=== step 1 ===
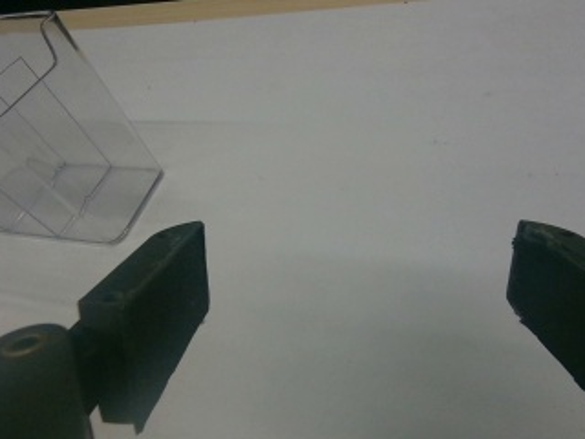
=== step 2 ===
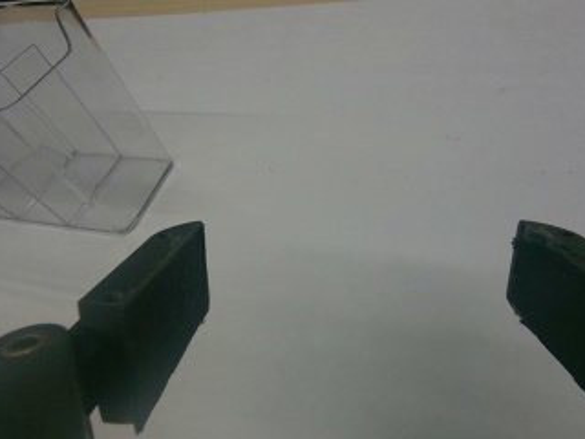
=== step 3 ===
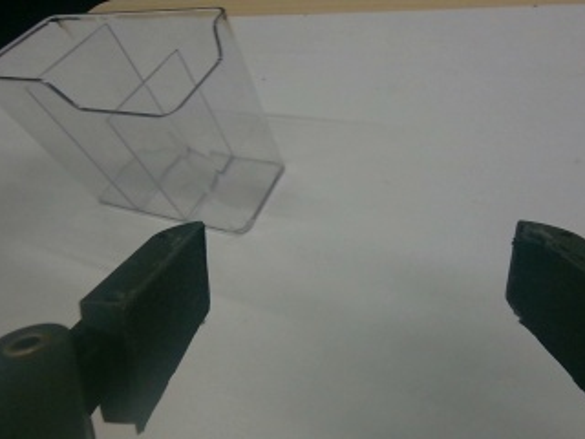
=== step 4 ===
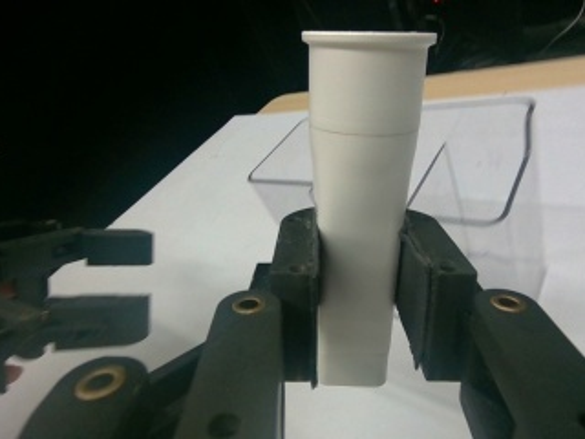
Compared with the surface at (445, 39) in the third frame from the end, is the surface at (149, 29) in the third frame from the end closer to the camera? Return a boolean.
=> False
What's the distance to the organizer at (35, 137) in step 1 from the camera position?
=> It's about 17.5 cm away.
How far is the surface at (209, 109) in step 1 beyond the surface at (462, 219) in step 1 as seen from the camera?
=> It's 10.7 cm farther away.
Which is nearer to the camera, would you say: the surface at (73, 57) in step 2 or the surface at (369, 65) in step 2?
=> The surface at (73, 57) in step 2 is closest.
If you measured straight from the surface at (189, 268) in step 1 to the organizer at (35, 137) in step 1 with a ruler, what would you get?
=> Close to 12.9 cm.
